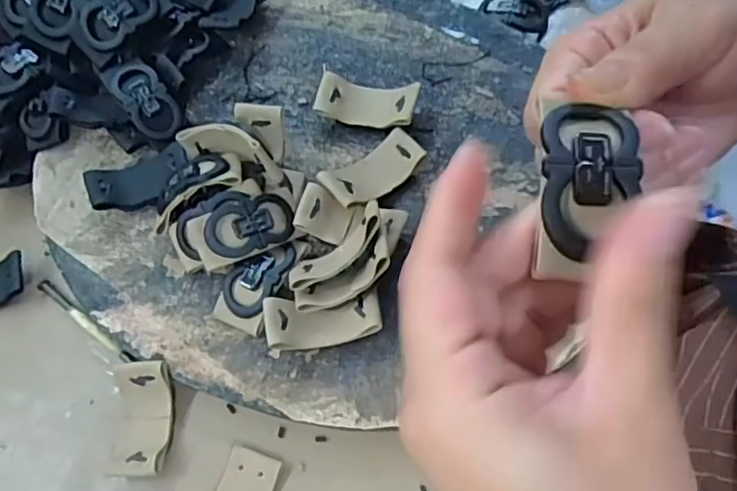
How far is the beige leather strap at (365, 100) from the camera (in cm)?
35.0
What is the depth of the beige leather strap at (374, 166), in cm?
33.3
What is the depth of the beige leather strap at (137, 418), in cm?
30.4
